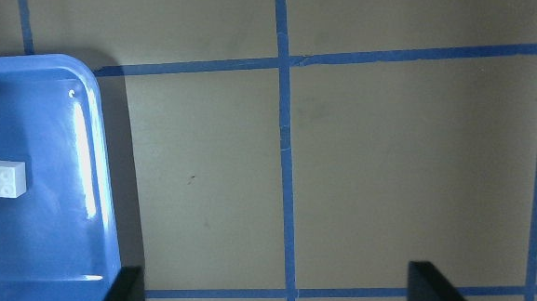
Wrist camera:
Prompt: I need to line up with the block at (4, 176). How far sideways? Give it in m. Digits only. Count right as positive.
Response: -0.246

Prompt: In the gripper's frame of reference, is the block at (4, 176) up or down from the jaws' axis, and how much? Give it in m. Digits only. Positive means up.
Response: -0.029

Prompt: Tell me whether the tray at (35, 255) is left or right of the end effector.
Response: left

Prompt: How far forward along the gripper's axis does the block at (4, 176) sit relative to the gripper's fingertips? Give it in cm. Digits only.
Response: 26.3

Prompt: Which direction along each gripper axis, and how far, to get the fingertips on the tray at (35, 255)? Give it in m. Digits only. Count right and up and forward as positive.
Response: [-0.234, -0.123, 0.292]

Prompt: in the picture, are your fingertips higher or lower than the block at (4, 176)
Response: Lower

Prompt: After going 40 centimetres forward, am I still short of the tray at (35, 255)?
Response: No

